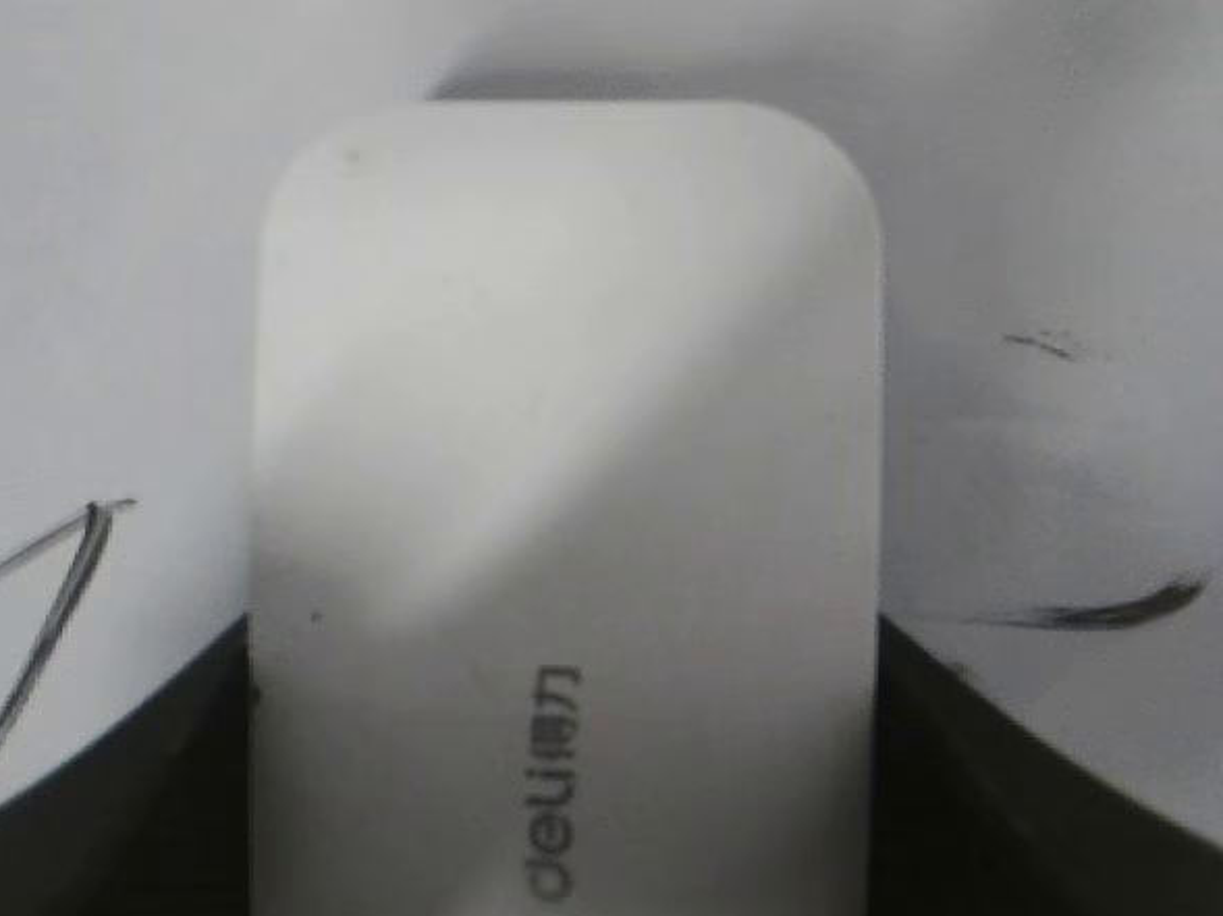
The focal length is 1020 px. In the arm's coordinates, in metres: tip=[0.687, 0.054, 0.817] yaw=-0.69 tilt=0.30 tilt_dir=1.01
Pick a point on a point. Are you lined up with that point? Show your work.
Point: pixel (59, 620)
Going straight down, the gripper lands at: (553, 674)
Gap right in the image: about -0.073 m
Gap up in the image: about -0.002 m
Image right, in the arm's axes = (cos(yaw), sin(yaw)) = (cos(-0.69), sin(-0.69)) = (0.771, -0.637)
Image up, in the arm's axes = (-sin(yaw), cos(yaw)) = (0.637, 0.771)
Move = gap right * image right + gap up * image up = -0.073 * (0.771, -0.637) + (-0.002) * (0.637, 0.771) = (-0.058, 0.045) m
Target = tip + move = (0.687, 0.054) + (-0.058, 0.045) = (0.629, 0.099) m
Length of the move = sqrt((-0.058)^2 + 0.045^2) = 0.073 m
Lined up (within 0.02 m)? 0.073 >= 0.02, so no
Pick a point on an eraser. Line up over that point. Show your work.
Eraser: pixel (559, 563)
Going straight down, the gripper lands at: (553, 674)
Gap right in the image: about 0.002 m
Gap up in the image: about 0.018 m
Image right, in the arm's axes = (cos(yaw), sin(yaw)) = (cos(-0.69), sin(-0.69)) = (0.771, -0.637)
Image up, in the arm's axes = (-sin(yaw), cos(yaw)) = (0.637, 0.771)
Move = gap right * image right + gap up * image up = 0.002 * (0.771, -0.637) + 0.018 * (0.637, 0.771) = (0.013, 0.013) m
Target = tip + move = (0.687, 0.054) + (0.013, 0.013) = (0.700, 0.067) m
Length of the move = sqrt(0.013^2 + 0.013^2) = 0.018 m
Lined up before moving (within 0.02 m)? 0.018 < 0.02, so yes
